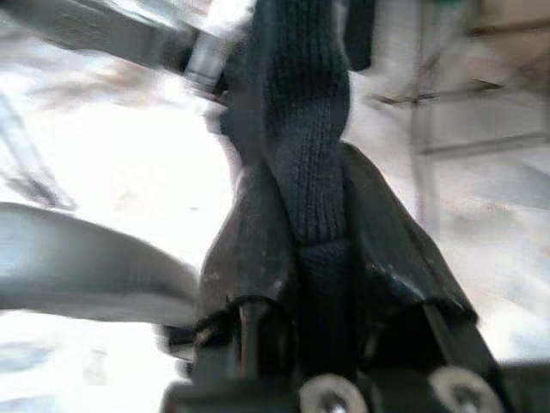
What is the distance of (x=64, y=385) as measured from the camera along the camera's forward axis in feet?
2.802

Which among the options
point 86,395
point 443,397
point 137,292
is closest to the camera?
point 443,397

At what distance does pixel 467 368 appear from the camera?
0.064 metres

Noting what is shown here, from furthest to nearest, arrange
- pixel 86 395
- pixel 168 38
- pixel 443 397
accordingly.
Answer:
pixel 86 395, pixel 168 38, pixel 443 397

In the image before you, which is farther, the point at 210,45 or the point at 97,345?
the point at 97,345

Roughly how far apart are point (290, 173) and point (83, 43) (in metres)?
0.233

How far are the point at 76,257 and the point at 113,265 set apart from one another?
34 mm

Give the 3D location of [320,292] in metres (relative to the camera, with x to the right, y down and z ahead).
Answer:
(0.008, 0.016, 0.061)

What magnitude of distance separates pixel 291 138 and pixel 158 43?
0.214 metres

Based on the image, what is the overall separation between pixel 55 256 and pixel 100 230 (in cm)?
5.2

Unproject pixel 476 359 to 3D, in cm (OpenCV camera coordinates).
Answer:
(3.8, 3.0, 6.6)

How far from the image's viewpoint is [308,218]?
62mm

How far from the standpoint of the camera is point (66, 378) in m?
0.863

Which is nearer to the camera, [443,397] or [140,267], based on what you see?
[443,397]

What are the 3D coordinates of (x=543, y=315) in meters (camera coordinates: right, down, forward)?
(0.627, 0.268, 0.809)

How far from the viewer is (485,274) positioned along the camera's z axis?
878mm

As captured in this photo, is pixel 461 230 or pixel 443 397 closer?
pixel 443 397

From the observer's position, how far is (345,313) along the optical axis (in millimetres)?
61

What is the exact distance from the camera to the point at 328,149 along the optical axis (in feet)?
0.209

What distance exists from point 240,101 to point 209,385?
7.6cm

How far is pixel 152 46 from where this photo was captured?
0.235 meters

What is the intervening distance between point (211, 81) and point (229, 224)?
215 mm

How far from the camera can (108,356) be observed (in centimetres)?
88.7
